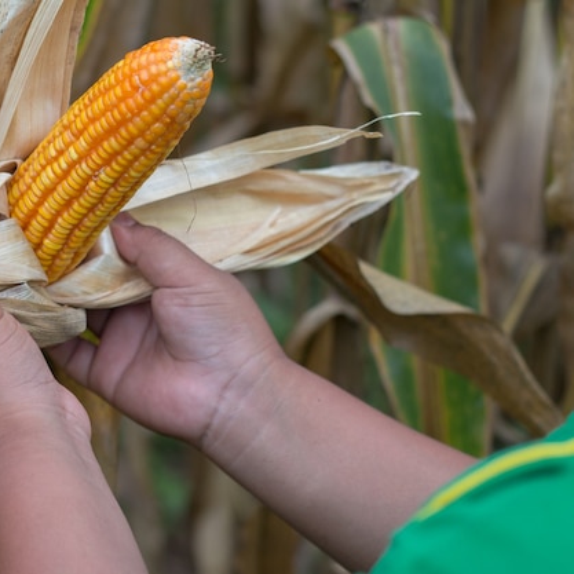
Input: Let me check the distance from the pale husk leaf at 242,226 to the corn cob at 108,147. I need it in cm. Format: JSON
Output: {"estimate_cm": 13.6}
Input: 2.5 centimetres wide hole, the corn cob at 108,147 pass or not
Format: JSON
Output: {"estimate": false}
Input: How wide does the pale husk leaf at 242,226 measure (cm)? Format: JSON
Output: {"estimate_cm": 4.3}
